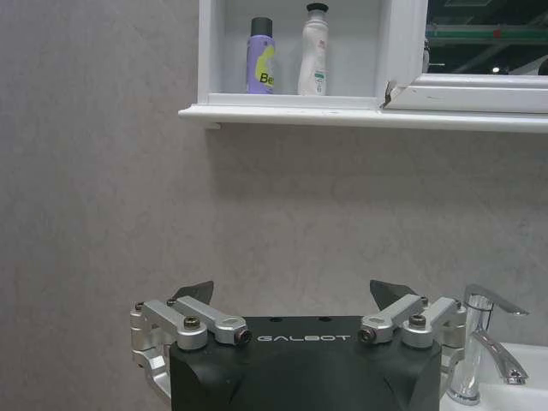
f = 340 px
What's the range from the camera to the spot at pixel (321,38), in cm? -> 52.8
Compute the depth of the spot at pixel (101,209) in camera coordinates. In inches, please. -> 25.9
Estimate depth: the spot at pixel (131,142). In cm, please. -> 63.5
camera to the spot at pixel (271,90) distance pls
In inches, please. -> 22.2
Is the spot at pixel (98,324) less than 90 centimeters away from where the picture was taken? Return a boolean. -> true
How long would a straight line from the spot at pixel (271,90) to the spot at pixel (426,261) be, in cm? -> 41.1
